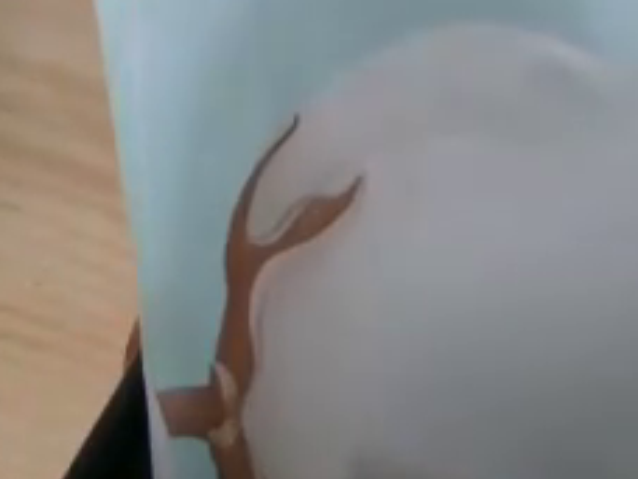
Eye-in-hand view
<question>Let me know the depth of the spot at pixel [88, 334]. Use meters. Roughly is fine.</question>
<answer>The depth is 0.23 meters.</answer>
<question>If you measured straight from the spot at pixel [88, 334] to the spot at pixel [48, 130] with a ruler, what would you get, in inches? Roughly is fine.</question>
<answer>The distance is about 2 inches.</answer>
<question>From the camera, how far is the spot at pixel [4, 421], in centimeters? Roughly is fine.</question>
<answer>It's roughly 23 centimeters from the lens.</answer>
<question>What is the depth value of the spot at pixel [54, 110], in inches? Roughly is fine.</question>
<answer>Roughly 10 inches.</answer>
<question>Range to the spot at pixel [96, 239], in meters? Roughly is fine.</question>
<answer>Around 0.24 meters.</answer>
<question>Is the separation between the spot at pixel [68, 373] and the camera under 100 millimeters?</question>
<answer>no</answer>
